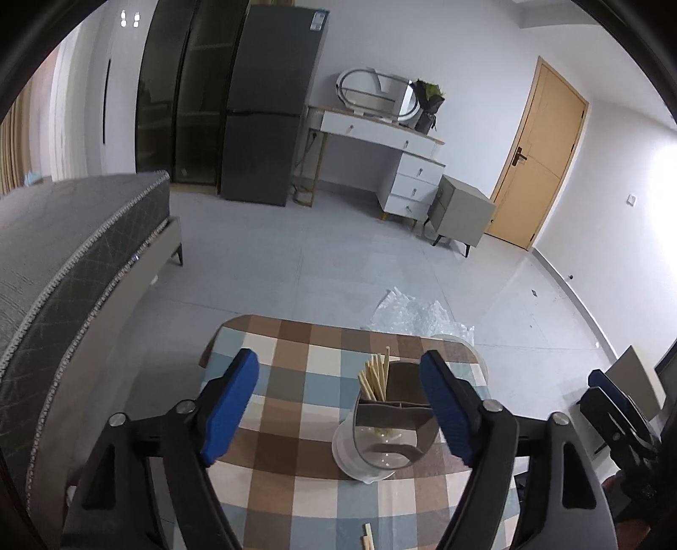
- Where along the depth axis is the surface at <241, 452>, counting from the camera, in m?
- 0.311m.
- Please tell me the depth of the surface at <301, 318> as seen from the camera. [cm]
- 102.2cm.
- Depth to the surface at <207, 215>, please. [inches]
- 56.6in.
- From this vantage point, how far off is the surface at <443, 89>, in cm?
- 153.8cm.
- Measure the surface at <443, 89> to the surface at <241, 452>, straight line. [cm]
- 244.4cm.
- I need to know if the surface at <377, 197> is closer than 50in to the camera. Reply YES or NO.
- NO.
